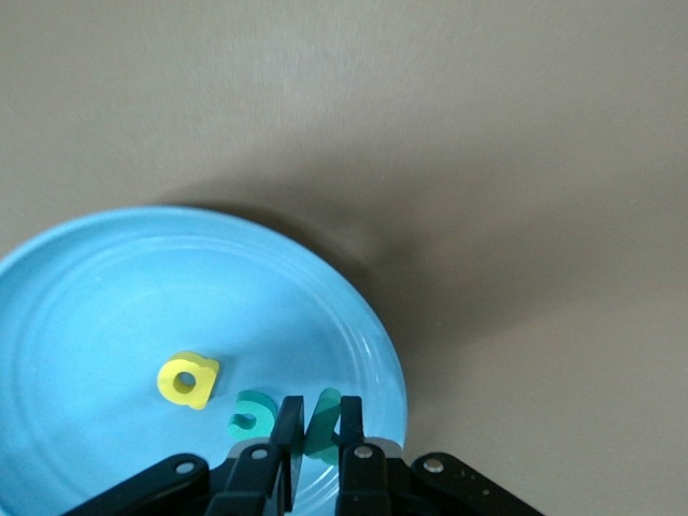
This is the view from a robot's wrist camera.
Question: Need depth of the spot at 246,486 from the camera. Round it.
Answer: 10 cm from the camera.

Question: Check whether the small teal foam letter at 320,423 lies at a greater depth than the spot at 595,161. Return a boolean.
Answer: false

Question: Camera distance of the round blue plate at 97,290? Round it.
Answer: That's 18 cm.

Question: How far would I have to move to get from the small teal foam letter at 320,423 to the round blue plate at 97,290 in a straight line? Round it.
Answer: It comes to 11 cm.

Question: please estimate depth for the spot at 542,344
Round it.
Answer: The camera is 21 cm from the spot at 542,344.

